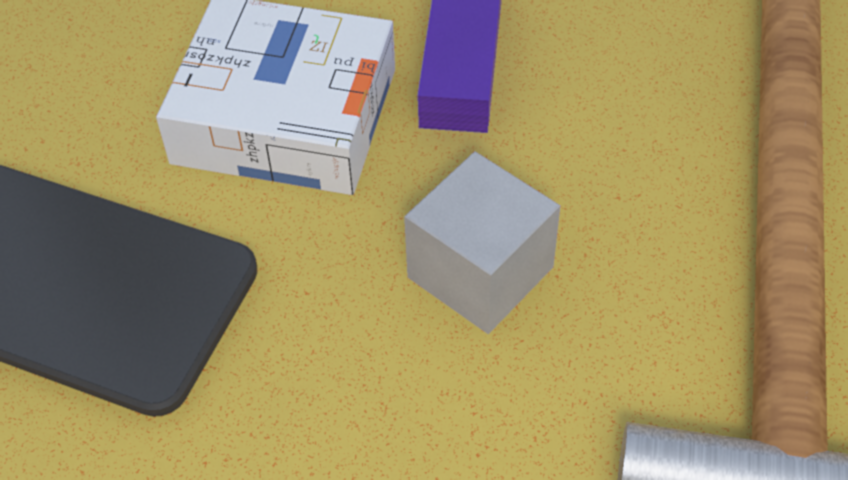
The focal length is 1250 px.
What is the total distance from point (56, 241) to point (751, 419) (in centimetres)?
26.8

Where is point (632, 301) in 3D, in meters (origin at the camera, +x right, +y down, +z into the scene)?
(0.079, 0.023, 0.473)

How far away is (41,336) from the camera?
0.459 metres

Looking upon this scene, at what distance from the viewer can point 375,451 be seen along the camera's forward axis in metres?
0.438

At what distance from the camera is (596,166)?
20.17 inches

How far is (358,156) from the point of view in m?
0.501

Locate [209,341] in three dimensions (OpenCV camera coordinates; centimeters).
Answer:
(-7.8, 3.7, 45.8)

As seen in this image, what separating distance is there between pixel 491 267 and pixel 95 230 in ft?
0.526

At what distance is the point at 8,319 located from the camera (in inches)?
18.26

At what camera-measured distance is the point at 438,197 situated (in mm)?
454

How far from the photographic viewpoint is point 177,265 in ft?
1.564

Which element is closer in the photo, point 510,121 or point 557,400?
point 557,400

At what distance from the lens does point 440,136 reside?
0.523 metres

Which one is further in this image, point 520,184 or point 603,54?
point 603,54

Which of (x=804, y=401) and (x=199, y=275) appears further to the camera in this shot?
(x=199, y=275)

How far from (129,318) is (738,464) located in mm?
222

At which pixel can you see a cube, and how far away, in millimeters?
(481, 241), 442 millimeters

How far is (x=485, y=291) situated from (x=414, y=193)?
0.076 m
